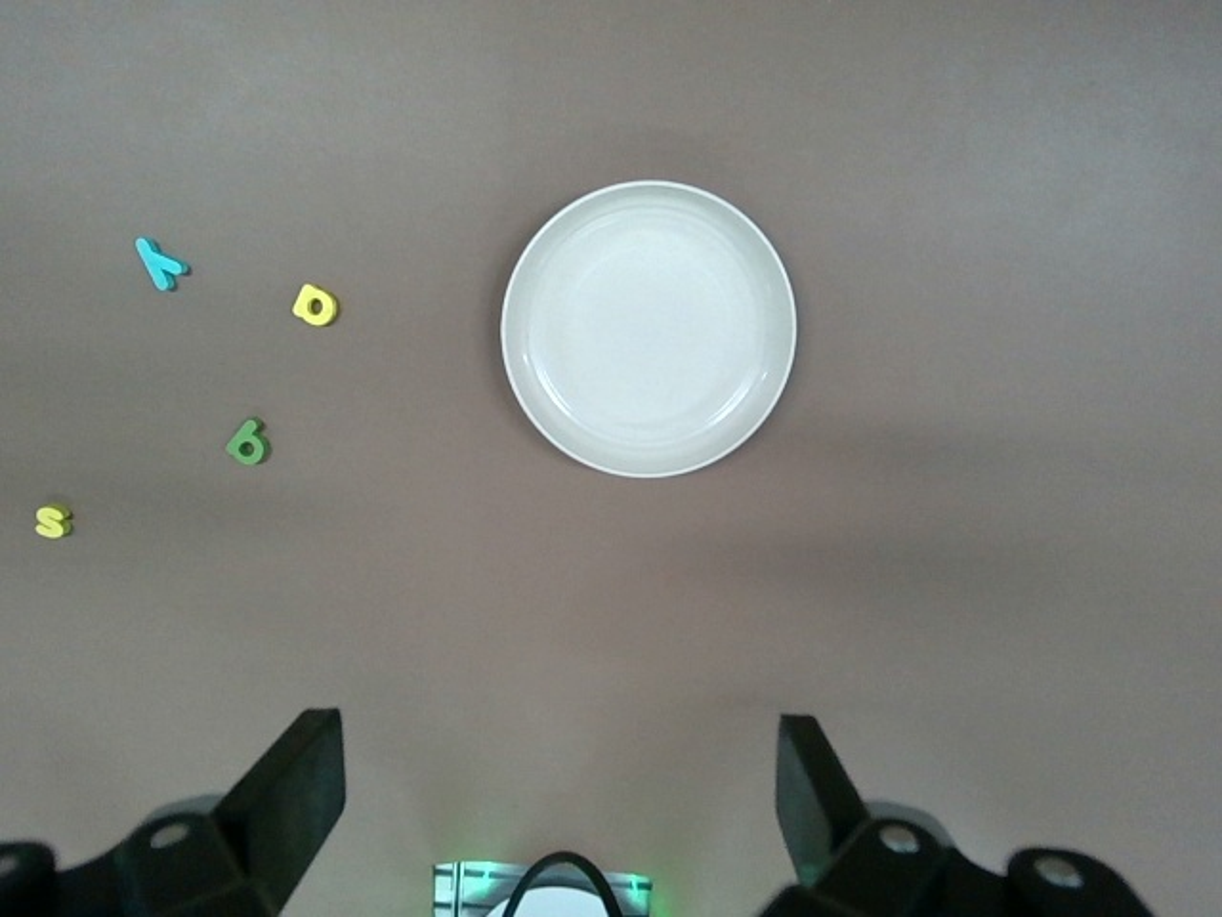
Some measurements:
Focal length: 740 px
* **the beige plate - width:** 19.9 centimetres
* **range to the beige plate:** 51.5 centimetres
